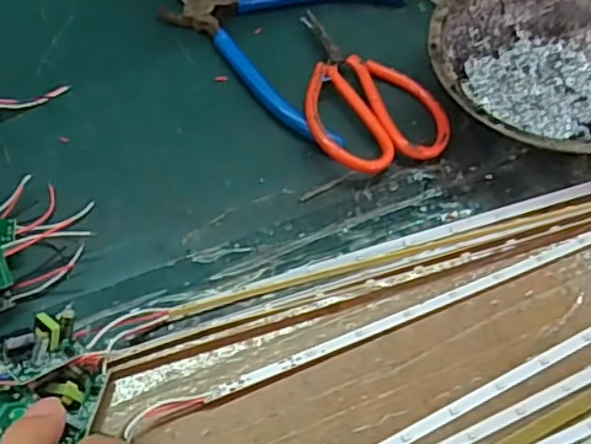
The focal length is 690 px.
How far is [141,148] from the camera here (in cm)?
37.0

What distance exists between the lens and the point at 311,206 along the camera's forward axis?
1.191 feet

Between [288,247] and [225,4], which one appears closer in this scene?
[288,247]

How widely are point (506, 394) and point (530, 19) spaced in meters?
0.228

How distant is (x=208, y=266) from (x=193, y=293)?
1.7cm

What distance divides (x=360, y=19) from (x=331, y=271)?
178mm

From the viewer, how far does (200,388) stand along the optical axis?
30.1 centimetres

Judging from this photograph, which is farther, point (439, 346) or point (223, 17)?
point (223, 17)

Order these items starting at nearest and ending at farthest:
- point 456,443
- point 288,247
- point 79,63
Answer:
1. point 456,443
2. point 288,247
3. point 79,63

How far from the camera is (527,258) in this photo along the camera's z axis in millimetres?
357

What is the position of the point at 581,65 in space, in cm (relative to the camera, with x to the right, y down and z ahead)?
(16.4, -9.0, 42.1)

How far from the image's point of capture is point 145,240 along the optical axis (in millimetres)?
343

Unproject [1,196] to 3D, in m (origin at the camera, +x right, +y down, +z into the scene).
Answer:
(-0.150, -0.013, 0.342)

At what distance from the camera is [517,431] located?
1.023 feet

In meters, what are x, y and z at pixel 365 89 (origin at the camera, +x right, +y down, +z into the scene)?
(0.039, -0.075, 0.396)

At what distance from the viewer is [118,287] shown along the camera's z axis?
12.94 inches

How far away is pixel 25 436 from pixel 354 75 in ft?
0.862

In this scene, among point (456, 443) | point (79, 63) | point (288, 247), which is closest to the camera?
point (456, 443)

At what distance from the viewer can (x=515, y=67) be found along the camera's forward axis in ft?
1.373

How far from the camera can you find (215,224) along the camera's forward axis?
0.351 meters

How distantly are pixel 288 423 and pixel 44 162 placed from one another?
0.184m

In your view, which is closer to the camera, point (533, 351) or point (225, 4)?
point (533, 351)

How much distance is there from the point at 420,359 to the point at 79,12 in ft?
0.931
